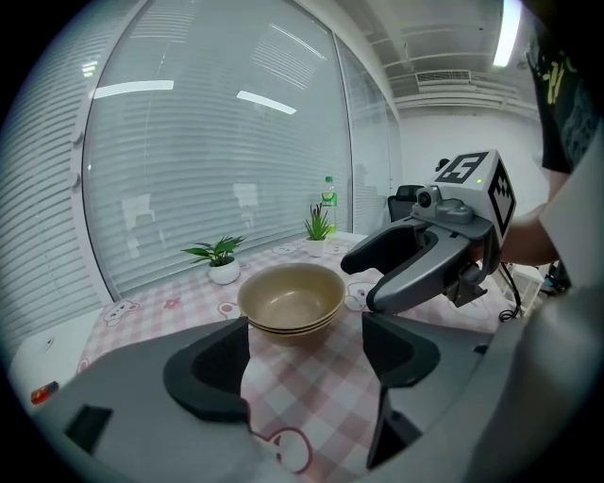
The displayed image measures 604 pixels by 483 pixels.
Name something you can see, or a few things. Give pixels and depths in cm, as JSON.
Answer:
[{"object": "bowls", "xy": [291, 298], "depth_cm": 19.2}]

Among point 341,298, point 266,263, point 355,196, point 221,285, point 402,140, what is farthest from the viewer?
point 402,140

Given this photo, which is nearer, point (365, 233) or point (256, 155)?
point (256, 155)

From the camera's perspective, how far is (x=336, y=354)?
0.127 metres

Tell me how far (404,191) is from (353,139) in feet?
3.211

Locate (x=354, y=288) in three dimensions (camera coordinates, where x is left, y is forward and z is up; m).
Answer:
(-0.090, 0.237, -0.078)

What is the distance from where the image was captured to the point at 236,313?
0.620 feet

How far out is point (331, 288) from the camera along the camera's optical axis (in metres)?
0.172

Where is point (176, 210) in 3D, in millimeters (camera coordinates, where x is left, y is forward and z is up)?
(314, 278, 82)

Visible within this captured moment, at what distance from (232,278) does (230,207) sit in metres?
0.226

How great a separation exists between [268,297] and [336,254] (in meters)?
0.255

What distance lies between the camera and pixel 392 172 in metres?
1.582

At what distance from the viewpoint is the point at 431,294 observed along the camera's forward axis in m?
0.082

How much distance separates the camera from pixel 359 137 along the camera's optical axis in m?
0.820

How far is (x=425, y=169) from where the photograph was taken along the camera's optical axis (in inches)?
77.66

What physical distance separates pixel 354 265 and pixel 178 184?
42.0 centimetres

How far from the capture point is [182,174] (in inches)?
10.66

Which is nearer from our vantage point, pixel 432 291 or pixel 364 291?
pixel 432 291
